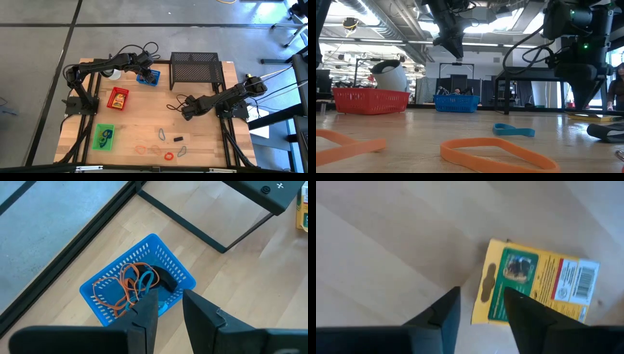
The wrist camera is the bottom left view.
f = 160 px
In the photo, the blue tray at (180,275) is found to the right of the gripper.
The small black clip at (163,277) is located 7 inches from the end effector's fingertips.
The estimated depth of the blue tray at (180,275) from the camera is 11 inches.
